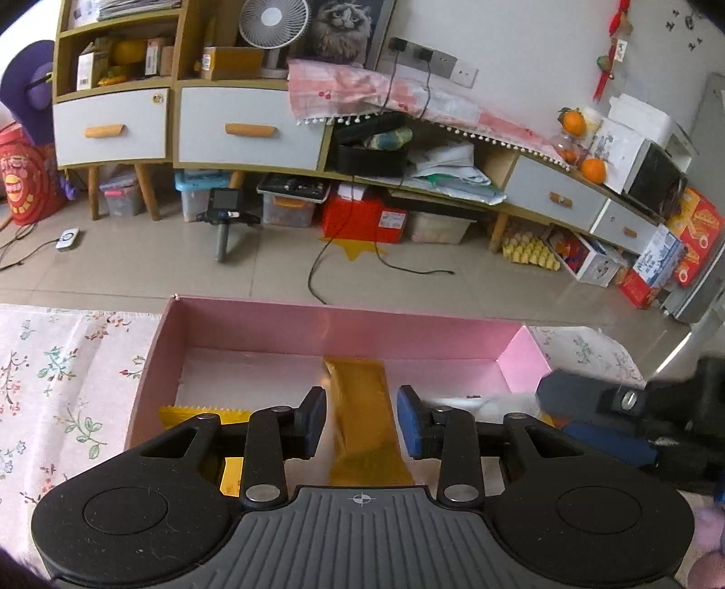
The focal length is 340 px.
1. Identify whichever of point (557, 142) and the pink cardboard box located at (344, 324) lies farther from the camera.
point (557, 142)
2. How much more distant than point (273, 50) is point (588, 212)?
32.9 centimetres
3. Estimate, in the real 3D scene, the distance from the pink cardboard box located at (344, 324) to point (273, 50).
85.7 centimetres
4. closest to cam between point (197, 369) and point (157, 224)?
point (197, 369)
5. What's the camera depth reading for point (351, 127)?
71.4 centimetres
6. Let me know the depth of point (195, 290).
68.1 centimetres
